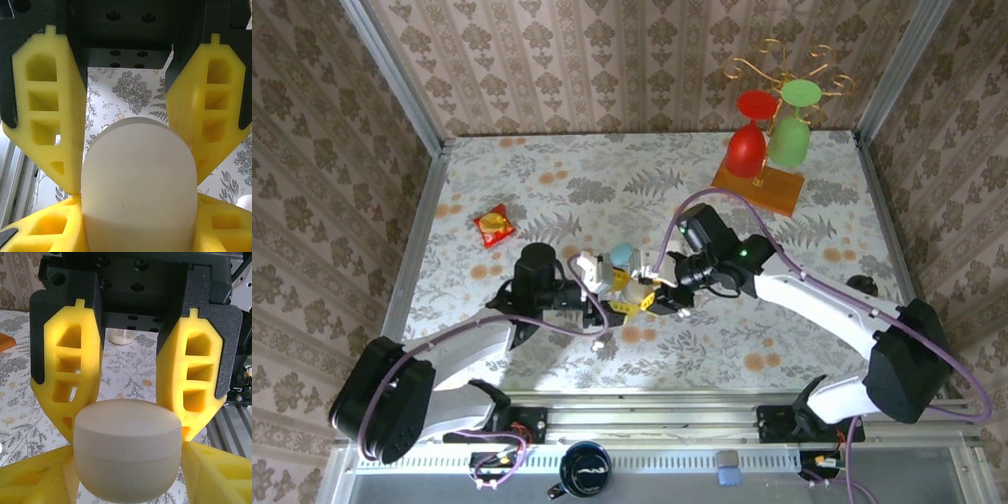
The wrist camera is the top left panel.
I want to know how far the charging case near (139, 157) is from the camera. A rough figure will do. Roughly 7 cm from the viewpoint.
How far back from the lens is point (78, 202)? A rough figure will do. Depth: 8 cm.
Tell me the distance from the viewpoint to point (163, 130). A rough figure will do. Close to 6 cm.
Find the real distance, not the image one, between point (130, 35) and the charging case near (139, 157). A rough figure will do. Close to 7 cm.
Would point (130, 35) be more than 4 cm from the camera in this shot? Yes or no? yes
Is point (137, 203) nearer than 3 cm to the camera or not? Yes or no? no
